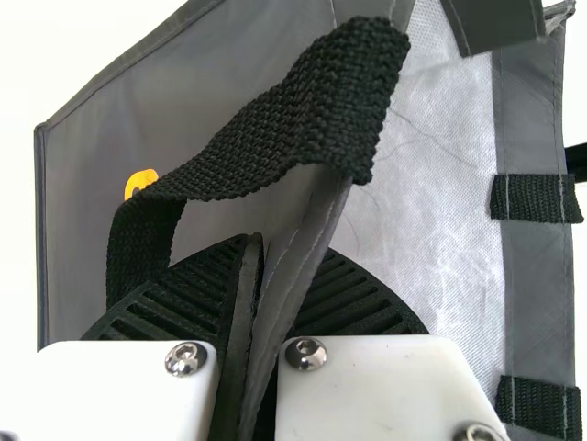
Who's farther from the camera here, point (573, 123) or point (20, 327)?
point (20, 327)
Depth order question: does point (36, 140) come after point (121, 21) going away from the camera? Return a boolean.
false
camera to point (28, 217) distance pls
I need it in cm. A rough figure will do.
38
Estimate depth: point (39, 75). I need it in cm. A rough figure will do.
40
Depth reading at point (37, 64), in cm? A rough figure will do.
40
